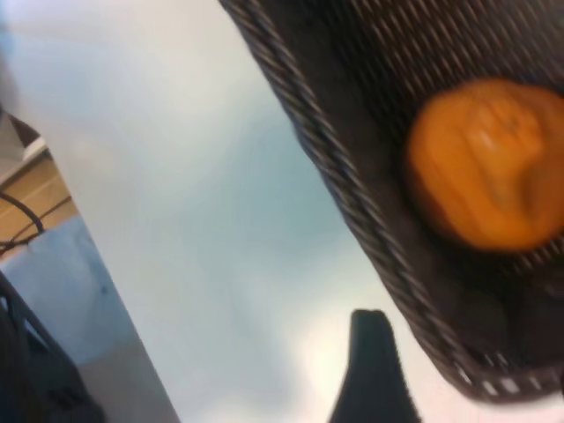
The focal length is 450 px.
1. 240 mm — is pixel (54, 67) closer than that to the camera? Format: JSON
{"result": false}
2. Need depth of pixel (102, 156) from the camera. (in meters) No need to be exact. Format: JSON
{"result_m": 0.36}
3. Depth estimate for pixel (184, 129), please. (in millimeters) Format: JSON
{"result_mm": 339}
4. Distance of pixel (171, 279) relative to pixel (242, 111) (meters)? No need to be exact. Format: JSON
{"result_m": 0.14}
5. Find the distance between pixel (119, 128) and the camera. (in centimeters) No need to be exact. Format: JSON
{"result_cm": 35}
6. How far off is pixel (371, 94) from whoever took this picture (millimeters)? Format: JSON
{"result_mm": 273}
